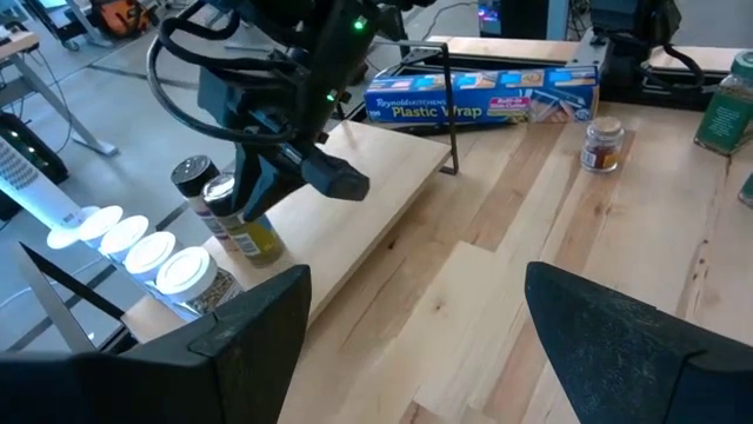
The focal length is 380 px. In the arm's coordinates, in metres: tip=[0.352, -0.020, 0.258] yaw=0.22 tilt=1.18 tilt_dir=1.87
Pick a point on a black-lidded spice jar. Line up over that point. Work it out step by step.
Black-lidded spice jar: at (254, 236)
Going straight down, the gripper lands: below the picture
Gap right in the picture: about -0.176 m
Gap up in the picture: about 0.207 m
Picture right, in the arm's axes = (cos(yaw), sin(yaw)) = (cos(0.22), sin(0.22)) = (0.976, 0.218)
Picture up, in the arm's axes = (-sin(yaw), cos(yaw)) = (-0.218, 0.976)
Move = gap right * picture right + gap up * picture up = -0.176 * (0.976, 0.218) + 0.207 * (-0.218, 0.976) = (-0.217, 0.164) m
Goal = tip + move = (0.352, -0.020) + (-0.217, 0.164) = (0.135, 0.144) m
Length of the move = sqrt((-0.217)^2 + 0.164^2) = 0.272 m
Lined up before the move (within 0.02 m)? 0.272 >= 0.02, so no
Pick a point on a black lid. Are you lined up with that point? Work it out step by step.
Black lid: at (194, 171)
Going straight down, the gripper lands: below the picture
Gap right in the picture: about -0.223 m
Gap up in the picture: about 0.247 m
Picture right, in the arm's axes = (cos(yaw), sin(yaw)) = (cos(0.22), sin(0.22)) = (0.976, 0.218)
Picture up, in the arm's axes = (-sin(yaw), cos(yaw)) = (-0.218, 0.976)
Move = gap right * picture right + gap up * picture up = -0.223 * (0.976, 0.218) + 0.247 * (-0.218, 0.976) = (-0.271, 0.192) m
Goal = tip + move = (0.352, -0.020) + (-0.271, 0.192) = (0.081, 0.172) m
Length of the move = sqrt((-0.271)^2 + 0.192^2) = 0.332 m
Lined up (within 0.02 m)? 0.332 >= 0.02, so no
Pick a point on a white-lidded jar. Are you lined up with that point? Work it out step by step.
White-lidded jar: at (197, 284)
Going straight down, the gripper lands: below the picture
Gap right in the picture: about -0.175 m
Gap up in the picture: about 0.109 m
Picture right, in the arm's axes = (cos(yaw), sin(yaw)) = (cos(0.22), sin(0.22)) = (0.976, 0.218)
Picture up, in the arm's axes = (-sin(yaw), cos(yaw)) = (-0.218, 0.976)
Move = gap right * picture right + gap up * picture up = -0.175 * (0.976, 0.218) + 0.109 * (-0.218, 0.976) = (-0.195, 0.068) m
Goal = tip + move = (0.352, -0.020) + (-0.195, 0.068) = (0.157, 0.048) m
Length of the move = sqrt((-0.195)^2 + 0.068^2) = 0.207 m
Lined up (within 0.02 m)? 0.207 >= 0.02, so no
